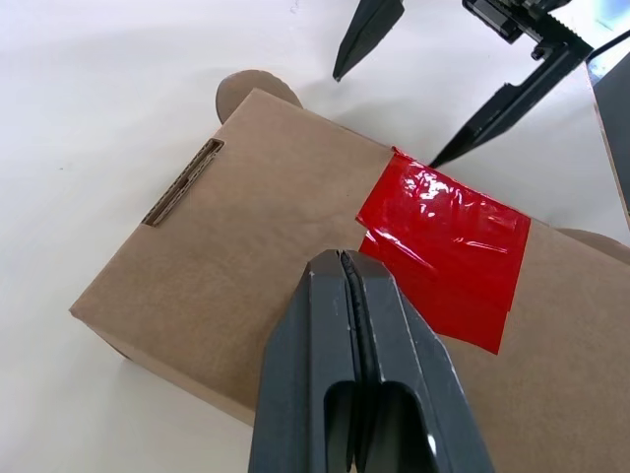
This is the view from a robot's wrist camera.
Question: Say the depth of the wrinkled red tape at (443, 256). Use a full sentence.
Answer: Along the camera's viewing axis, the wrinkled red tape at (443, 256) is 11.6 centimetres out.

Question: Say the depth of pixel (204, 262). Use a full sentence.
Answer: Along the camera's viewing axis, pixel (204, 262) is 10.3 centimetres out.

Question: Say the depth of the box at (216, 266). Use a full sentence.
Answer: Along the camera's viewing axis, the box at (216, 266) is 10.3 centimetres out.

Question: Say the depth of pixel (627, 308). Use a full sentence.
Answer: Along the camera's viewing axis, pixel (627, 308) is 11.2 centimetres out.

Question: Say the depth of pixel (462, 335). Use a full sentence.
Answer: Along the camera's viewing axis, pixel (462, 335) is 10.3 centimetres out.

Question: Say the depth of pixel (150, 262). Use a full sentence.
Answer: Along the camera's viewing axis, pixel (150, 262) is 10.2 centimetres out.

